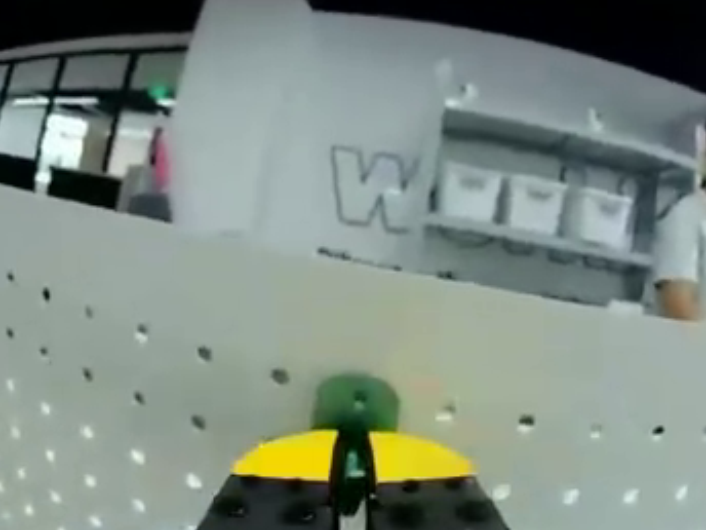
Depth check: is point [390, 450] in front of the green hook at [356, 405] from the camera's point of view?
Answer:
yes
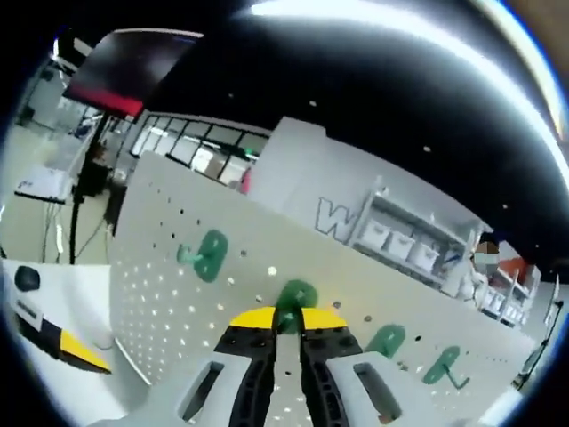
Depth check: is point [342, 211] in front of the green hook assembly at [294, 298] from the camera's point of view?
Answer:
no
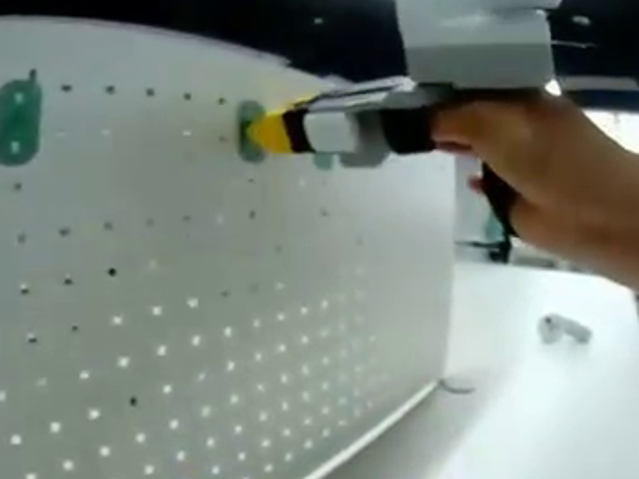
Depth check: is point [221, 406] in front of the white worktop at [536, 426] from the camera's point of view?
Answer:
yes
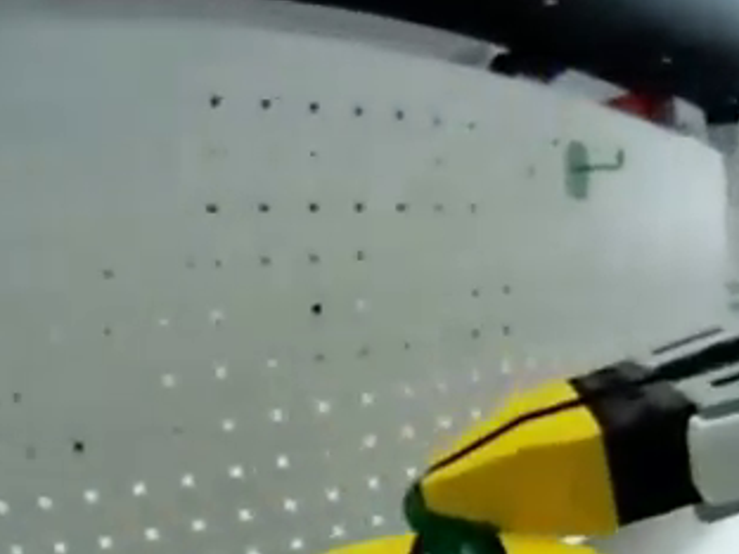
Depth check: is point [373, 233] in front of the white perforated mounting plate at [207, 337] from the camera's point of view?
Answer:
no
